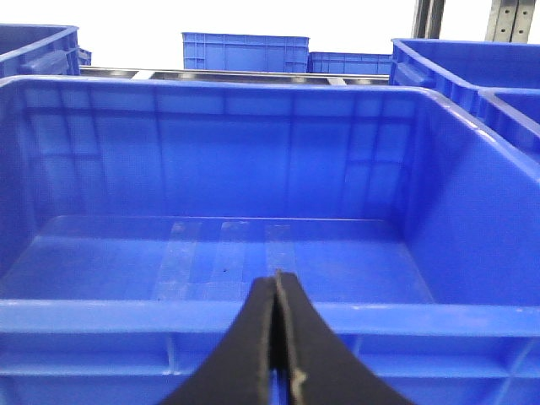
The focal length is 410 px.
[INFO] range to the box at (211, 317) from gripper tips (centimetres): 3.4
